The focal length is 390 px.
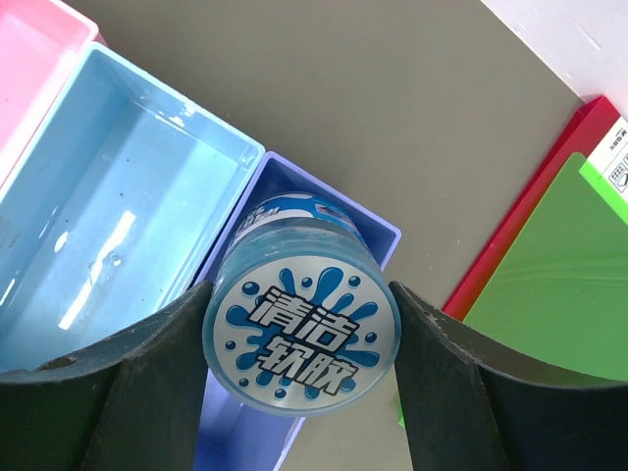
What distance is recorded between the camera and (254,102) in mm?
228

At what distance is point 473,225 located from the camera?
0.275m

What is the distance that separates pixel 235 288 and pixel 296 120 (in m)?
0.153

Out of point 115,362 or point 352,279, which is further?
point 352,279

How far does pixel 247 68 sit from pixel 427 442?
0.686 ft

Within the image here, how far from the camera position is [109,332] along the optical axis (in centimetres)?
21.2

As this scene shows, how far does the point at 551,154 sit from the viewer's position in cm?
28.5

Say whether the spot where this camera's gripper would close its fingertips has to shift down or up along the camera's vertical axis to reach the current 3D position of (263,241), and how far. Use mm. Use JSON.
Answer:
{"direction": "up", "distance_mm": 19}

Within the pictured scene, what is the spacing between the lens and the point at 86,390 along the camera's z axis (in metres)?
0.062

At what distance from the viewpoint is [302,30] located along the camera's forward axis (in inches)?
9.12

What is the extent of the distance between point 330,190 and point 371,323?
68mm

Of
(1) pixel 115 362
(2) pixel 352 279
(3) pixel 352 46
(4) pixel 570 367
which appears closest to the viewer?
(1) pixel 115 362

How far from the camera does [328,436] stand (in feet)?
0.846

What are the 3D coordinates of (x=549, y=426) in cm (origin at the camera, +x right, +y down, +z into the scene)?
(3.4, 2.7, 5.4)

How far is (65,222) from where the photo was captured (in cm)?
20.2

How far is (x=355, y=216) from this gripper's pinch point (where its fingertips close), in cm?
4.9

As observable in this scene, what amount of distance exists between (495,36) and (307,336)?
0.262m

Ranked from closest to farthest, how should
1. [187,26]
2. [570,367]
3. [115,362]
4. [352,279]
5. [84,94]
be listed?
1. [115,362]
2. [352,279]
3. [84,94]
4. [187,26]
5. [570,367]

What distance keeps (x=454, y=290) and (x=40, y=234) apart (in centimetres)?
25.9

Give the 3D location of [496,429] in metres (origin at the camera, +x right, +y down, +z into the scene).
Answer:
(0.033, 0.034, 0.068)

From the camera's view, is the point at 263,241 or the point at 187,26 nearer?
the point at 263,241

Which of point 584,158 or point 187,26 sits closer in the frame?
point 187,26

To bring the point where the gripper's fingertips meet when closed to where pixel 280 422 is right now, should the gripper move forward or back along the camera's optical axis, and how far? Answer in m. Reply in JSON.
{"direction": "forward", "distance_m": 0.038}

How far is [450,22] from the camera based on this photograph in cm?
25.7

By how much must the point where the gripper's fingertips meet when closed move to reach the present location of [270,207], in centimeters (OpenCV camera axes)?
(-1.4, -3.3, 0.9)

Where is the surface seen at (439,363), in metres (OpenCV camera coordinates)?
(0.032, 0.032, 0.098)

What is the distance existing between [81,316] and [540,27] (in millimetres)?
341
